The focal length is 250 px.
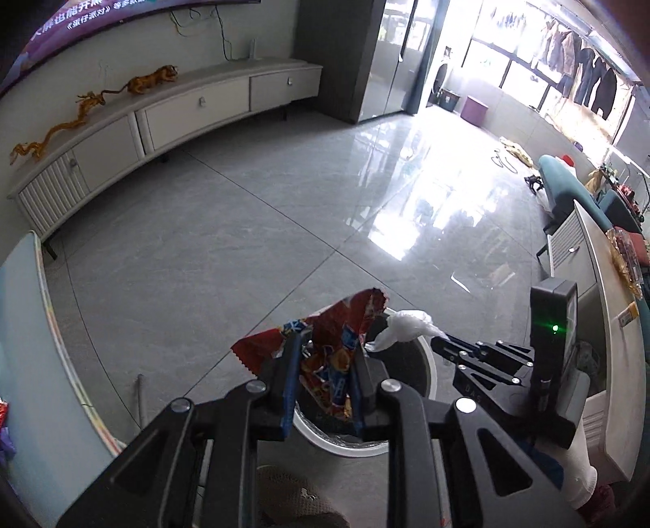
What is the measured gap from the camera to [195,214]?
0.826m

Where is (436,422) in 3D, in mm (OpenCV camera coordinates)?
(36, 48, 63)

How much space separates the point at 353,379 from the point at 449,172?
1.607 m

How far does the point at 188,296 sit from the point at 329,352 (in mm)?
659

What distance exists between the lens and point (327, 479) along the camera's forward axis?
17.06 inches

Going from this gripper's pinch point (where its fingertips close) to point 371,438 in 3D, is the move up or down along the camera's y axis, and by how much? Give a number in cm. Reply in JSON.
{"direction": "down", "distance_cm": 1.8}

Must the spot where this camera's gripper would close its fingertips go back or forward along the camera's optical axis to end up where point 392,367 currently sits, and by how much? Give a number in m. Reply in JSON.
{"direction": "forward", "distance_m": 0.311}

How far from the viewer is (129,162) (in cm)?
74.5

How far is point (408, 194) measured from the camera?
1.080m

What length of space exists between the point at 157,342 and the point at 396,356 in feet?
1.958

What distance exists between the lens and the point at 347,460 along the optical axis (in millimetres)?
467

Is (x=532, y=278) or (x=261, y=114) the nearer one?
(x=532, y=278)

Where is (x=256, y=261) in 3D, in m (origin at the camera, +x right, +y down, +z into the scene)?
(-0.201, -0.036, 0.747)

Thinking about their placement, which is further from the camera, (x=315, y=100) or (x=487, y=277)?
(x=315, y=100)

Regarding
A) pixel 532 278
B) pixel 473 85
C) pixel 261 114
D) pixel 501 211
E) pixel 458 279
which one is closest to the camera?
pixel 458 279

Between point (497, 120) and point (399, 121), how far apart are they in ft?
6.493

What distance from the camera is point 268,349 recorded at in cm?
13.5

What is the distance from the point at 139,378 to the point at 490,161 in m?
2.644

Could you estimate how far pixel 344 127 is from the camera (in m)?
1.425

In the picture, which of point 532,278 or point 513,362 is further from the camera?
point 532,278

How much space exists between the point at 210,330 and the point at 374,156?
1.165 m

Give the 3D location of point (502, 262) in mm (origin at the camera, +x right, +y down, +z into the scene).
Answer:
(844, -52, 942)

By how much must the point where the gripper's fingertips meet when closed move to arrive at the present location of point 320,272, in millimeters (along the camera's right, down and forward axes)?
(-4, -37, 627)

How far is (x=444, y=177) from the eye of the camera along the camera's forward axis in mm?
1266

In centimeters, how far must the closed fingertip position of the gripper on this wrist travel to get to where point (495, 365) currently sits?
17.7

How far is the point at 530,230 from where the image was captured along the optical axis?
1178 millimetres

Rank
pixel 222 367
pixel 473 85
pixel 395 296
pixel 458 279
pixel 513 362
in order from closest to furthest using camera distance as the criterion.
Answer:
pixel 513 362 → pixel 222 367 → pixel 395 296 → pixel 458 279 → pixel 473 85
